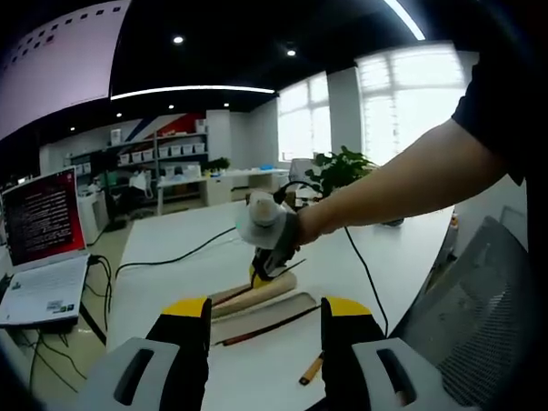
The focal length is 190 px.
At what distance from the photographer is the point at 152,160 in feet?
15.182

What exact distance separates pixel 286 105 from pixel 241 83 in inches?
50.87

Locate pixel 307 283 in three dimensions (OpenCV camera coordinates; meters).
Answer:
(0.086, 0.197, 0.454)

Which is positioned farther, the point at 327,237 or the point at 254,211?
the point at 327,237

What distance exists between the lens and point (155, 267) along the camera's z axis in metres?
0.509

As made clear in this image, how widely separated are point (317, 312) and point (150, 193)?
5.247 meters

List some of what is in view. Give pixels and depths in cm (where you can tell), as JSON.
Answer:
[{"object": "case", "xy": [271, 316], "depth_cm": 34.8}, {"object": "mesh chair", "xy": [484, 309]}, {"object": "laptop", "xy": [44, 255]}]

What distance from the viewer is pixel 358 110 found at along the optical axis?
2.409 metres

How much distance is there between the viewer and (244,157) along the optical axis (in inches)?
234.88

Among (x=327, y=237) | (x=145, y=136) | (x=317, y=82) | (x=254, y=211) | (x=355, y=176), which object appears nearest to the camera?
(x=254, y=211)

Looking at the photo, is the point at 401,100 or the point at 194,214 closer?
the point at 194,214

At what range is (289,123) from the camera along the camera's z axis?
13.342 ft

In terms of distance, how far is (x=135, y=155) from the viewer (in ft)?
14.430

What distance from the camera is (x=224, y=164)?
346.2 centimetres

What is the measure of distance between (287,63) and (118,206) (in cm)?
487.6

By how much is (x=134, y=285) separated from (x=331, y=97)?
345.9cm

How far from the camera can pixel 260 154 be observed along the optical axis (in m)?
5.465

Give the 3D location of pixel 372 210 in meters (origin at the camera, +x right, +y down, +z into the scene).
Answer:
(0.126, 0.006, 0.223)
